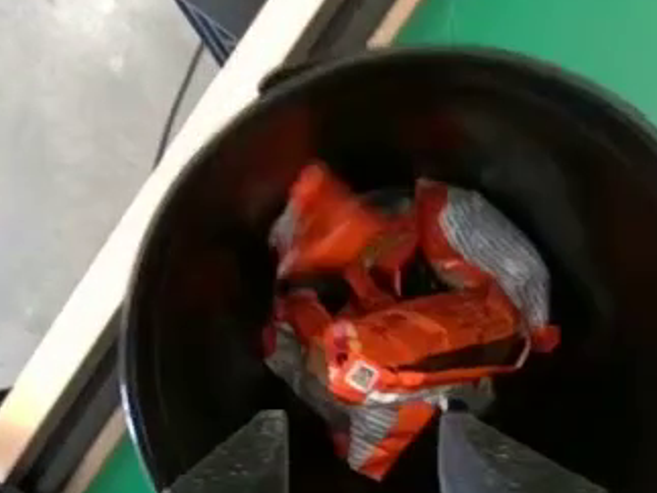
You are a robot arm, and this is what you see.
Q: What left-right and up-down translation of the end effector aligns it with the round black cup, leaving depth alone (cm)? No need to be exact.
A: right 4; up 5
Q: In gripper-forward terms, how far away is the round black cup from the tips (cm)? No need to be exact. Leave out the unit.
A: 9
